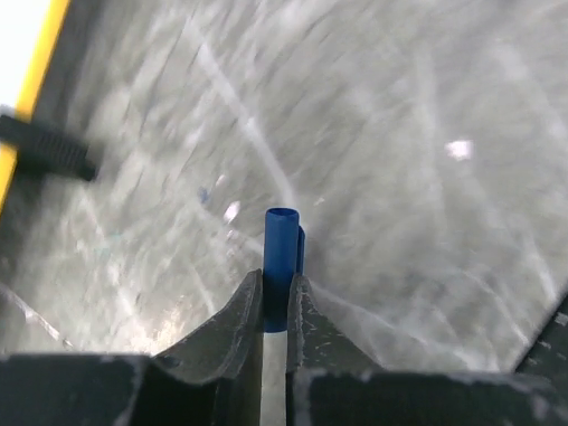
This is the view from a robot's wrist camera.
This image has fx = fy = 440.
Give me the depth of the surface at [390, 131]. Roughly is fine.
200 millimetres
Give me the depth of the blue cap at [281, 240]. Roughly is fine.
140 millimetres
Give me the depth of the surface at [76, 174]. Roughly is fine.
174 millimetres
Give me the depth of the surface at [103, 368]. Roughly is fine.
34 millimetres
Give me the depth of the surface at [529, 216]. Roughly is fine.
191 millimetres
